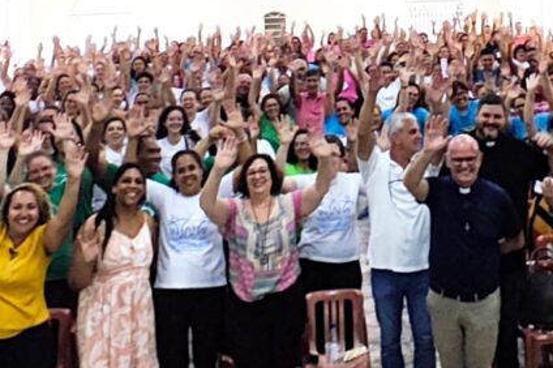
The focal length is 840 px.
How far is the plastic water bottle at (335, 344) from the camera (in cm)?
401.2
